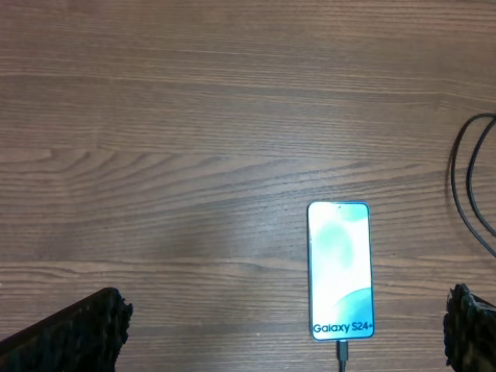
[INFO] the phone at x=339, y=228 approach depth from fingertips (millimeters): 273
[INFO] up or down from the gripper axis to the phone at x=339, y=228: down
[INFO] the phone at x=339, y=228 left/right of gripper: right
